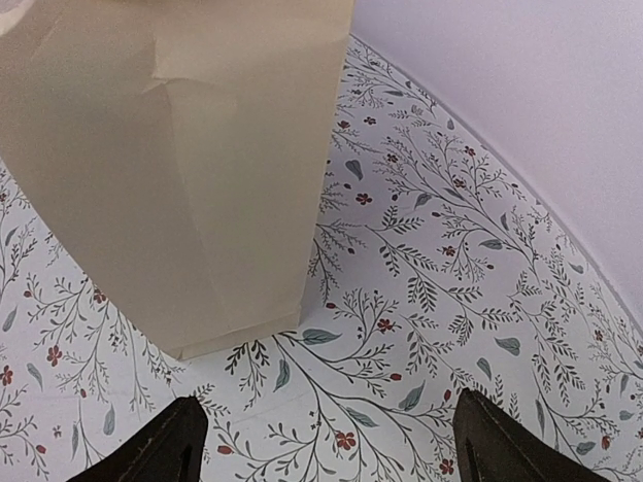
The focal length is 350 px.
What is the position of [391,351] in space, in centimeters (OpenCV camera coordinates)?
(6.0, 9.6, 28.9)

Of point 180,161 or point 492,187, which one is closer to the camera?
point 180,161

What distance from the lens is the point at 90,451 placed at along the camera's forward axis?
20.6 cm

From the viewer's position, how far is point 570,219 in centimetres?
40.6

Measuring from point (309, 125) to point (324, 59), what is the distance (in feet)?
0.08

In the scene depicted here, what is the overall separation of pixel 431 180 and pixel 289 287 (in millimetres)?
265

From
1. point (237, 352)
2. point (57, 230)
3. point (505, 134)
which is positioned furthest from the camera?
point (505, 134)

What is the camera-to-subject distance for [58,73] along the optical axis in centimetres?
6.7

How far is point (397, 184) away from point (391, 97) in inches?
7.22

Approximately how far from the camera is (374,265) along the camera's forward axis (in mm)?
334

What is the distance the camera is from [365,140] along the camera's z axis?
1.415 ft

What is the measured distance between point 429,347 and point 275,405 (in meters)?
0.14

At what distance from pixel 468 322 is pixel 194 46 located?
1.043 ft

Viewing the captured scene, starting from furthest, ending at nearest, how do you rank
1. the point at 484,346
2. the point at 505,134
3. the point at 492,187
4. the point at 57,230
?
1. the point at 505,134
2. the point at 492,187
3. the point at 484,346
4. the point at 57,230

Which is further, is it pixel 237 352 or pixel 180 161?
pixel 237 352

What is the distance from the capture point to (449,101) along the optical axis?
517 mm

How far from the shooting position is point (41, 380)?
0.23m

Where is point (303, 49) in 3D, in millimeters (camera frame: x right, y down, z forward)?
(-5, -55, 90)

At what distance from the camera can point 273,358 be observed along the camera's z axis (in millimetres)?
275

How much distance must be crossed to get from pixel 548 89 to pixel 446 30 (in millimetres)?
190

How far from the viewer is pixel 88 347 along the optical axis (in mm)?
253

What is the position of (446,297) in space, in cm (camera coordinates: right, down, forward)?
(12.1, 5.5, 32.4)
